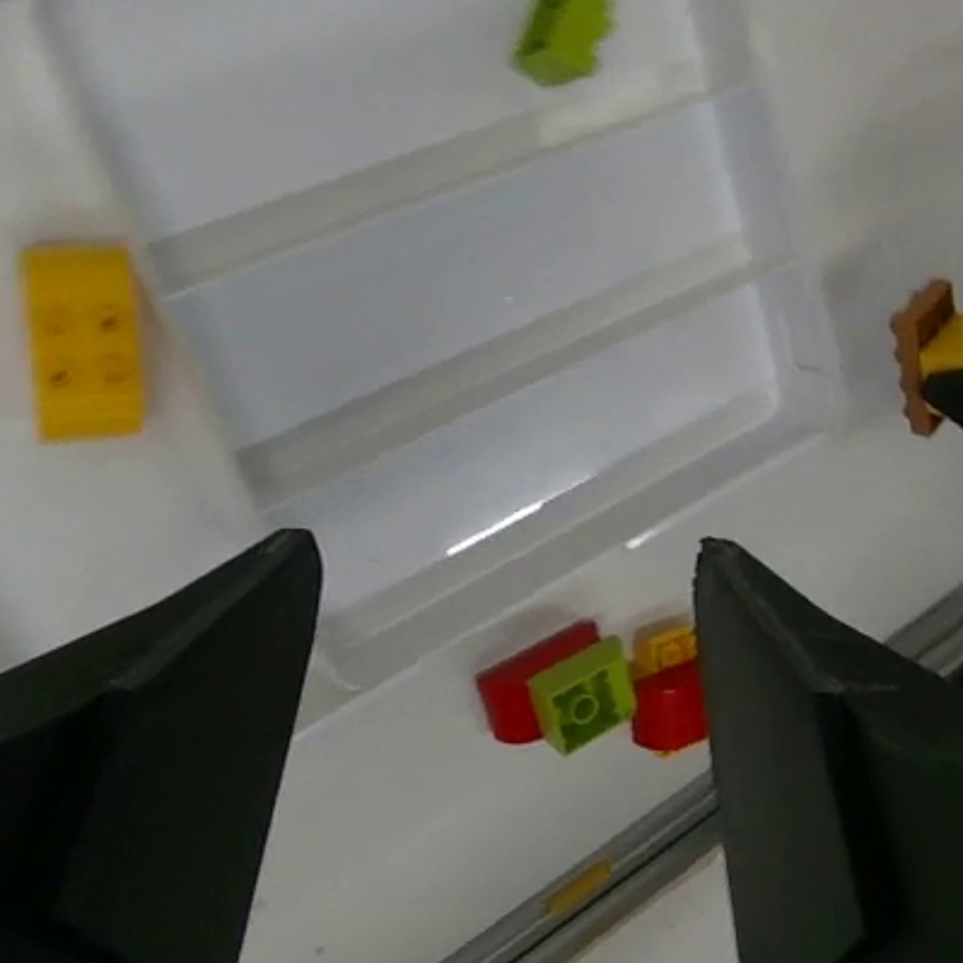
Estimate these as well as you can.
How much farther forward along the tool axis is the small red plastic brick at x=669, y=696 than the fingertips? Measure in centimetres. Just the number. 11.0
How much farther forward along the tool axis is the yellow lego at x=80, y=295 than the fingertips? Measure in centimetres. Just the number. 13.9
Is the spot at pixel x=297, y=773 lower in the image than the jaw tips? yes
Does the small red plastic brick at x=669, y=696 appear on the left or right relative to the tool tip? right
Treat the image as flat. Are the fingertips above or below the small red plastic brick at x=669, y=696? above
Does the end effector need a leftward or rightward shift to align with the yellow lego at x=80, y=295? left
